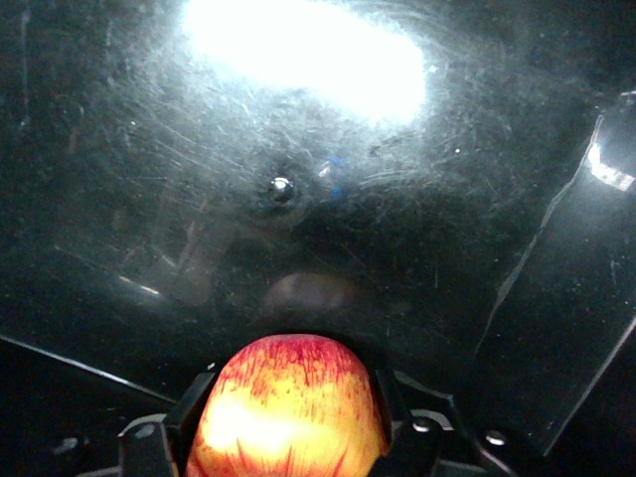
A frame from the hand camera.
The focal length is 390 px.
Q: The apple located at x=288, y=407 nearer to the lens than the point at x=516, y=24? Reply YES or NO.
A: YES
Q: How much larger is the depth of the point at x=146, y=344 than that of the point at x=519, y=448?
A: 71 millimetres
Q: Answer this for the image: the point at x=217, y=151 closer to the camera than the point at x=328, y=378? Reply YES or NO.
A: NO
